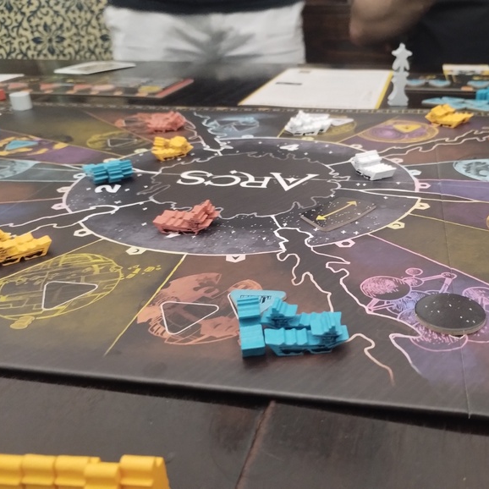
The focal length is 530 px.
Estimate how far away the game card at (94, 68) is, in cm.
78.2
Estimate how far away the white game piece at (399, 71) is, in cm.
56.5
